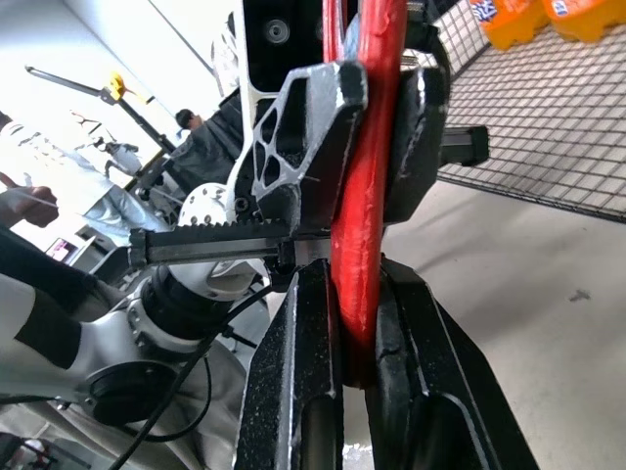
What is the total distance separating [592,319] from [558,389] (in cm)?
3.6

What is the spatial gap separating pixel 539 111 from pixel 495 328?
0.194 m

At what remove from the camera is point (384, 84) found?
0.062 meters

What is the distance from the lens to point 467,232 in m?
0.258

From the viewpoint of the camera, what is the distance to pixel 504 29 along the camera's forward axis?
0.388 meters

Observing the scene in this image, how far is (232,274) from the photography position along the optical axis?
248 mm

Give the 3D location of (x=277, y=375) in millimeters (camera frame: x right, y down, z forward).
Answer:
(-5, 23, 61)

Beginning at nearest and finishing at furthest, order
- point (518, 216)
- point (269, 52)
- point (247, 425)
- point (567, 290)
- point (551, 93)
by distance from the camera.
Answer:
point (247, 425) → point (269, 52) → point (567, 290) → point (518, 216) → point (551, 93)

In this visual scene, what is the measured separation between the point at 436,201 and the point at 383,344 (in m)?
0.261

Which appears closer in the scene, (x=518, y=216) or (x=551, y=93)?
(x=518, y=216)

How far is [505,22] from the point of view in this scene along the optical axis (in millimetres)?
380

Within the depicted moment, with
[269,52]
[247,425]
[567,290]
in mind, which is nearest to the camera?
[247,425]

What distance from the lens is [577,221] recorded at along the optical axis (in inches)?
8.20

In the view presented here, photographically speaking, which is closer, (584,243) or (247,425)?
(247,425)

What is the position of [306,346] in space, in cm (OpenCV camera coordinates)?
(0.0, 1.8, 6.2)

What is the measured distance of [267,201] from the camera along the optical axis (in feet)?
0.320

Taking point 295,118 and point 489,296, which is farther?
point 489,296

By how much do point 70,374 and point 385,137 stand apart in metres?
0.290

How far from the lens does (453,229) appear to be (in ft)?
0.885

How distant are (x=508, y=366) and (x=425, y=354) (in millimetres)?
146

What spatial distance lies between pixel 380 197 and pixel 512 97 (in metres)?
0.336

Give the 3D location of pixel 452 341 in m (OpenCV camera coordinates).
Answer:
(0.023, 0.018, 0.063)

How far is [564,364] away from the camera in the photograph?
0.163 m
